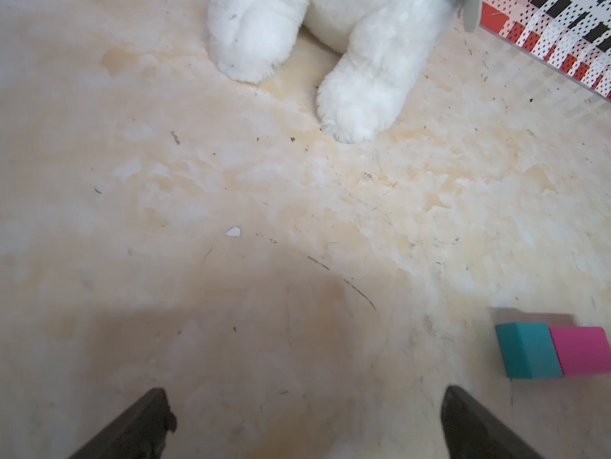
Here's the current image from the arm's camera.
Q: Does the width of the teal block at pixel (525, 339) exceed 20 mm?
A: Yes
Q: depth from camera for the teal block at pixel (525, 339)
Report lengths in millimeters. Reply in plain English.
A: It's roughly 172 mm from the lens.
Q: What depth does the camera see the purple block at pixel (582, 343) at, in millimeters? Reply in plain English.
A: The camera is 188 mm from the purple block at pixel (582, 343).
